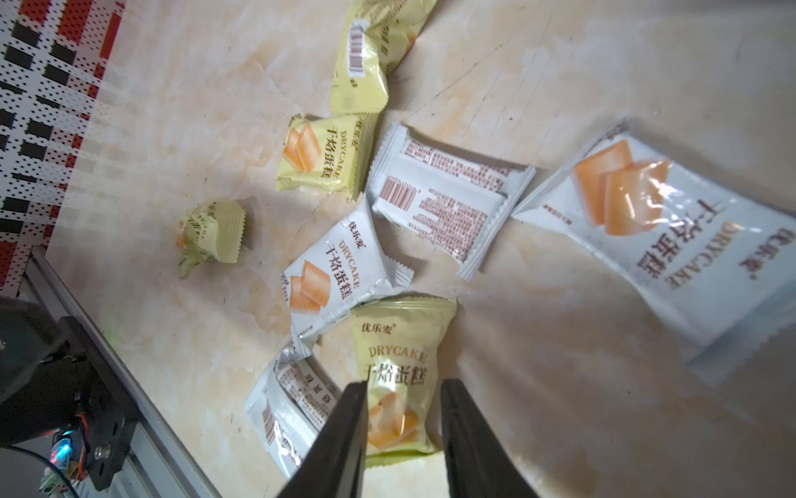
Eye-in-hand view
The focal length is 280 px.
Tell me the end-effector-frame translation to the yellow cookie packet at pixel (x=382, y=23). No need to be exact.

11 mm left; 121 mm up; 123 mm forward

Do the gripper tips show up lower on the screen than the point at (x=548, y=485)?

no

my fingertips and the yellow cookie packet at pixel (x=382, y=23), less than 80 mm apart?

no

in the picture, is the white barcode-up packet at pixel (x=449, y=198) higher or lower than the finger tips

higher

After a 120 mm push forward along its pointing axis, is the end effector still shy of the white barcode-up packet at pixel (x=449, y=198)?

no

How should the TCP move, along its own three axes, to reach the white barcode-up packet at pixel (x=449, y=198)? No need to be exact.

23 mm right; 46 mm up; 69 mm forward

